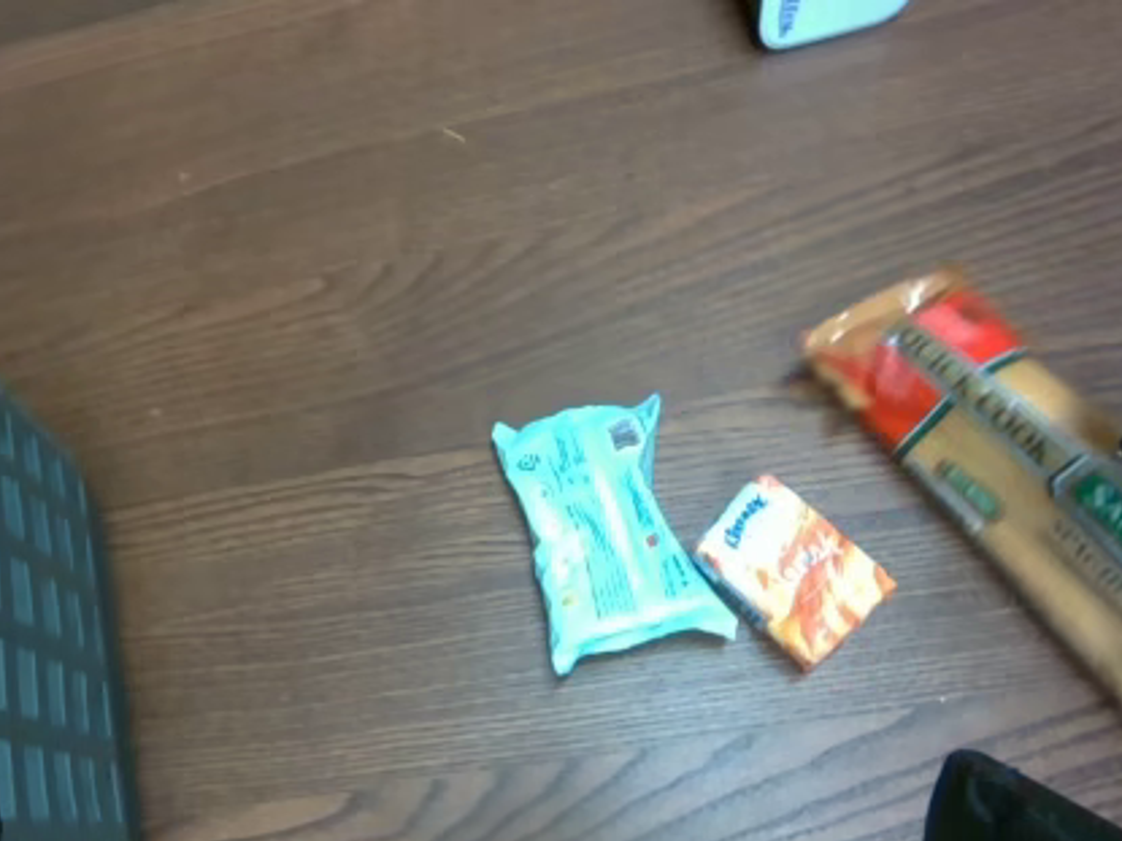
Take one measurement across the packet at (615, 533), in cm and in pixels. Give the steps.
Physical size: about 11.8 cm
Edges: (582, 408), (644, 641)
Apparent size = sqrt((644 - 582)^2 + (641 - 408)^2) = 241 px
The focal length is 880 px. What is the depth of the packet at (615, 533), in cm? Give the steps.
Distance = focal length * physical size / apparent size = 880 * 11.8 / 241 = 43.1 cm
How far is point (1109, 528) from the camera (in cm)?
35.1
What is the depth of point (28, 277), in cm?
54.3
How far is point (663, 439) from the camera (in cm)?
44.2
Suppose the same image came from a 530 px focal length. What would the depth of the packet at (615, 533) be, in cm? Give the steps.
Distance = focal length * physical size / apparent size = 530 * 11.8 / 241 = 26.0 cm
